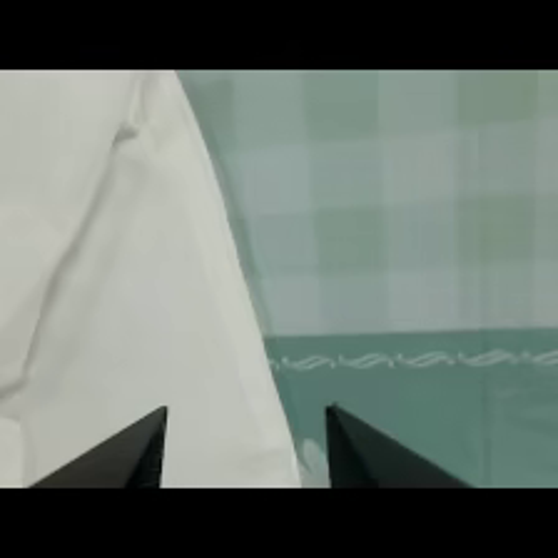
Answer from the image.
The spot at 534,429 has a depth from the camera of 34.8 centimetres.
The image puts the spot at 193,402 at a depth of 38.8 centimetres.
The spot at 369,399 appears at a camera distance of 36.3 centimetres.
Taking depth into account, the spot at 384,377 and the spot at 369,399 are 1.8 centimetres apart.
